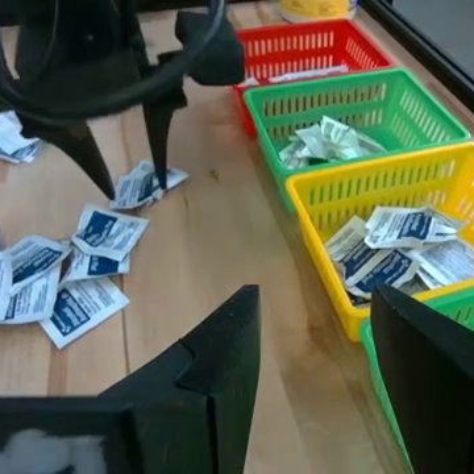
### Checking alignment with the yellow bin at (x=452, y=177): does the arm go left or right?
Right.

### What forward distance along the tool axis separates the fingertips from the yellow bin at (x=452, y=177)? In cm, please.
~23.0 centimetres.

